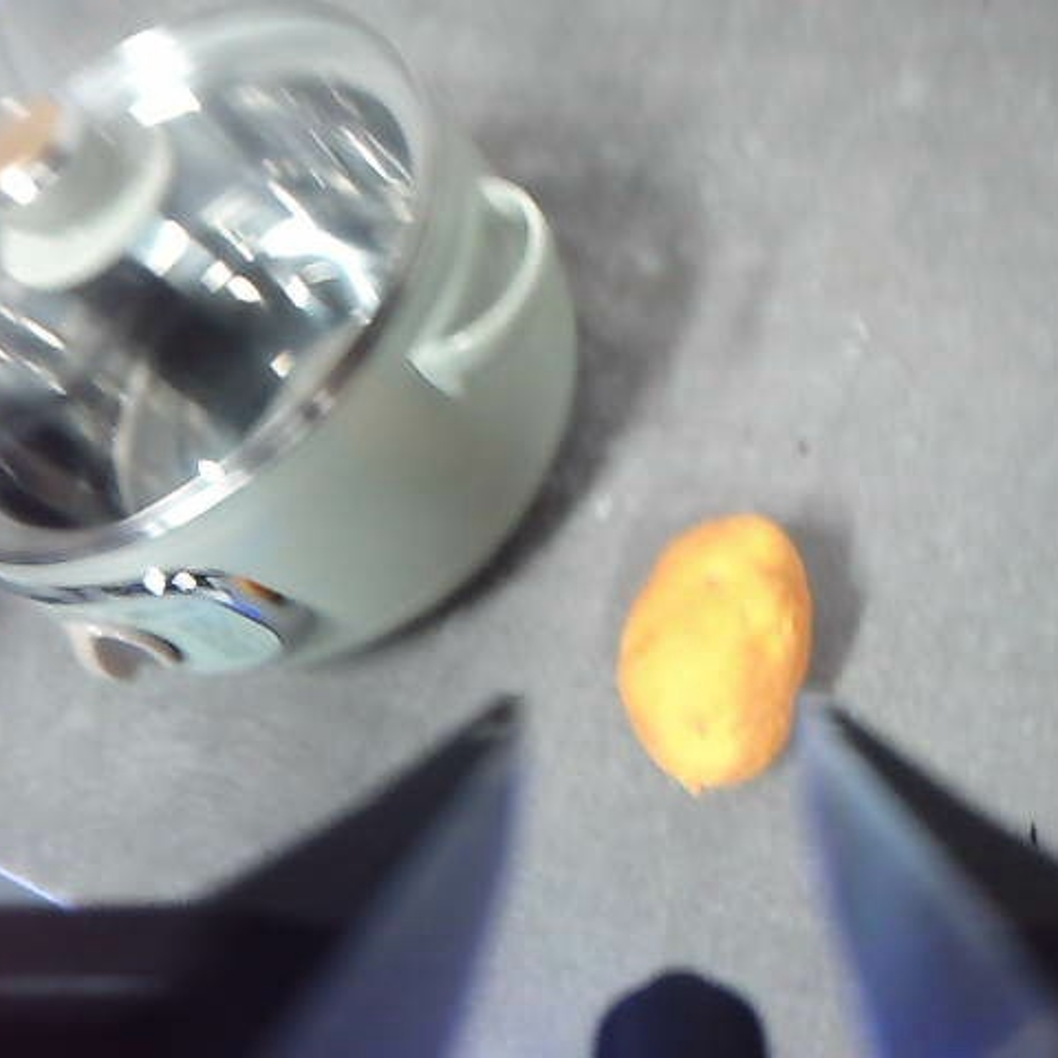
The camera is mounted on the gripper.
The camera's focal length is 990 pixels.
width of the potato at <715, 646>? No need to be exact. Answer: About 66 mm
